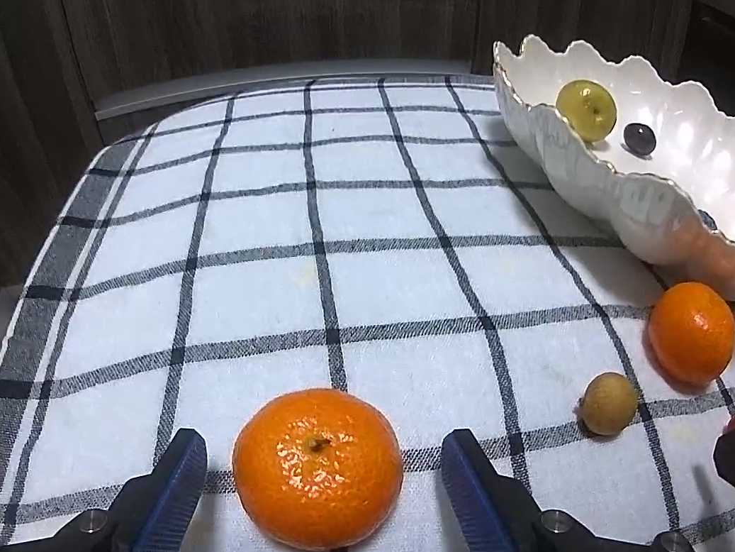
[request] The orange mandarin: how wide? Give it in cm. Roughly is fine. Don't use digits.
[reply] Five centimetres.
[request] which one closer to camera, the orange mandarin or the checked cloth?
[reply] The orange mandarin.
